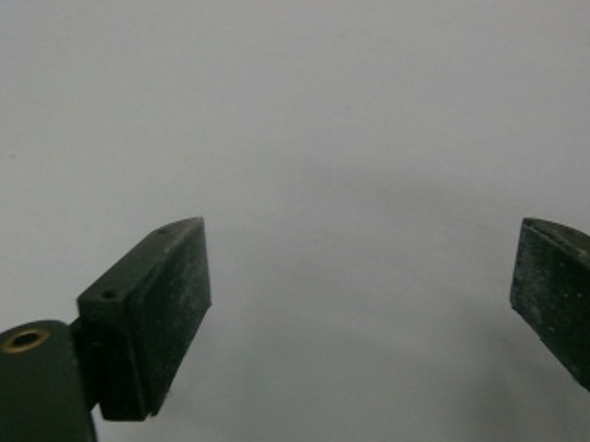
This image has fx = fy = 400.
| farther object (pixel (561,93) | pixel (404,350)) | pixel (561,93) |
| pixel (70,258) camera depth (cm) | 14.8 |
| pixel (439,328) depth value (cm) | 12.1 |
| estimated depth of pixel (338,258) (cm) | 13.7 |
